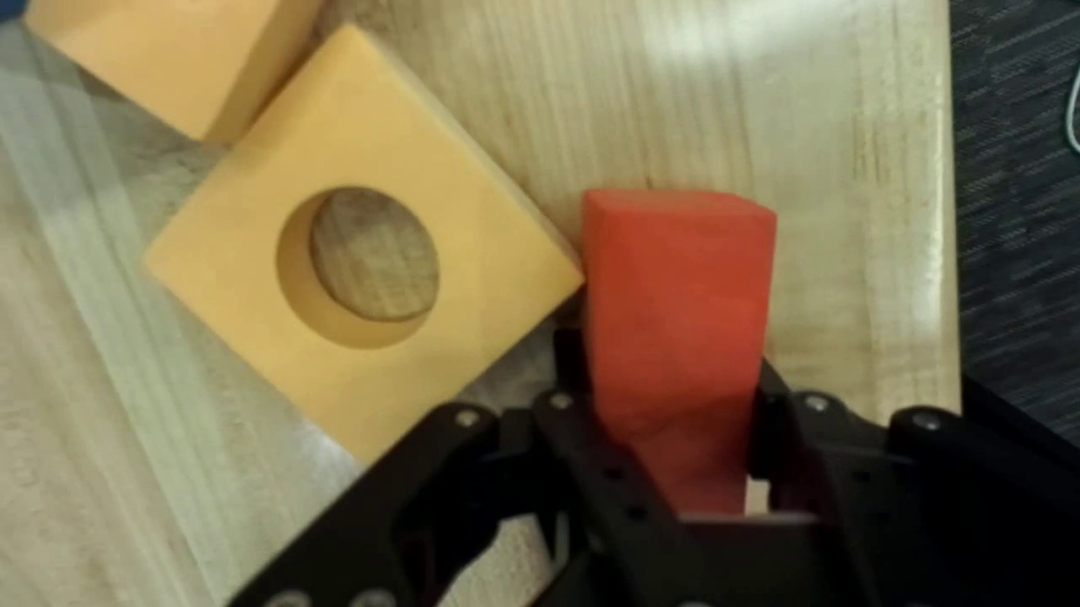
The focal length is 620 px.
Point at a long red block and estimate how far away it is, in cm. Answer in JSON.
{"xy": [679, 296], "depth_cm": 13.3}
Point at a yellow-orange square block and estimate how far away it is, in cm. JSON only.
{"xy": [489, 278], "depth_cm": 14.3}
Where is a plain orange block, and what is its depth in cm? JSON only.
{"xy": [161, 59], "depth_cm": 12.0}
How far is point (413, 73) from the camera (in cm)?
15.1
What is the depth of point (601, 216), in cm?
13.0
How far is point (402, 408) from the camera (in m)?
0.153
